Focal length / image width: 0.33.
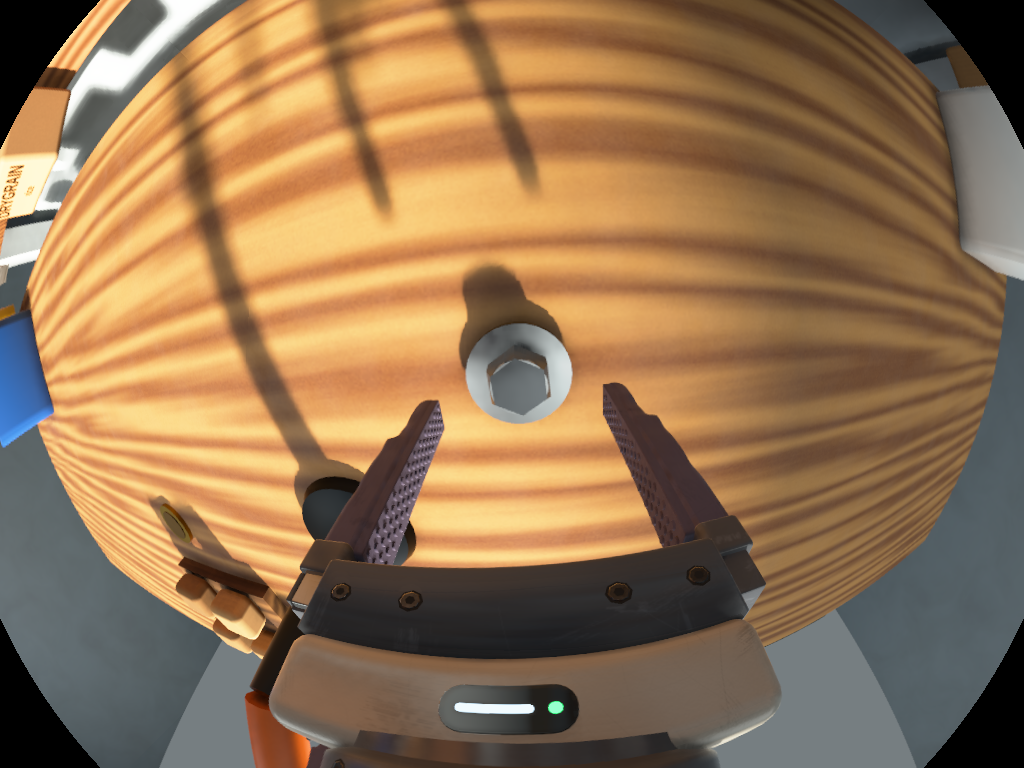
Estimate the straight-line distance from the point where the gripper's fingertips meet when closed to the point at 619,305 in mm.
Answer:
96

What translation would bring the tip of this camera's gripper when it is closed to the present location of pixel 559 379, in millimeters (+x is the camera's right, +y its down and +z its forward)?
(26, -14, 48)

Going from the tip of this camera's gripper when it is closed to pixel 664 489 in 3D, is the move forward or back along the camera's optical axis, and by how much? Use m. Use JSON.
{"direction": "back", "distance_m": 0.082}

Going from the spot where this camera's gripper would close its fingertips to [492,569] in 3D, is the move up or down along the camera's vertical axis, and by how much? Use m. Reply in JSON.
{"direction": "down", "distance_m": 0.024}

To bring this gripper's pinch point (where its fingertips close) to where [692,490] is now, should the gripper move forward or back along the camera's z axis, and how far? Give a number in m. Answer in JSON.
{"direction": "back", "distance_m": 0.086}

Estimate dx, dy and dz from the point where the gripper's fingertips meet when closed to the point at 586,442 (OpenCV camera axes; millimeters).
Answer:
(50, 31, 73)

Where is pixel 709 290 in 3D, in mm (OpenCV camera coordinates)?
(135, -64, 199)

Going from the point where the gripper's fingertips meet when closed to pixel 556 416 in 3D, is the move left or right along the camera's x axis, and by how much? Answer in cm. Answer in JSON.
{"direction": "right", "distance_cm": 2.6}

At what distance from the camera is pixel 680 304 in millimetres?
203

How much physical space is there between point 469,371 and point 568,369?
0.206 feet

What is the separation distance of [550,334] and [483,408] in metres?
0.07

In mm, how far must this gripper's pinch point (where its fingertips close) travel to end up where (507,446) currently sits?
83

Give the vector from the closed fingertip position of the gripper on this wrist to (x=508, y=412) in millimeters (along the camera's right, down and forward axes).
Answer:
(-7, 7, 57)

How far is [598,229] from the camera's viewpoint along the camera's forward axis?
0.619 feet

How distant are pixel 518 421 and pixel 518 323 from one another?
6.6cm

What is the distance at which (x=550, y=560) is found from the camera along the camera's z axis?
289 mm

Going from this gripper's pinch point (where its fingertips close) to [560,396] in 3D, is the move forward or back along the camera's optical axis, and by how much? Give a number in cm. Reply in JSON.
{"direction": "forward", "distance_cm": 5.2}

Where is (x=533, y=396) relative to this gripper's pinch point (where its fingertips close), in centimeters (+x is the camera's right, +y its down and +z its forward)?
(0.8, -0.4, 3.1)

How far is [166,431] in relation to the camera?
0.841 feet

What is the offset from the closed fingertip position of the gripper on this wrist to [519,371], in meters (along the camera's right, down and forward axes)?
(-0.001, -0.019, 0.025)
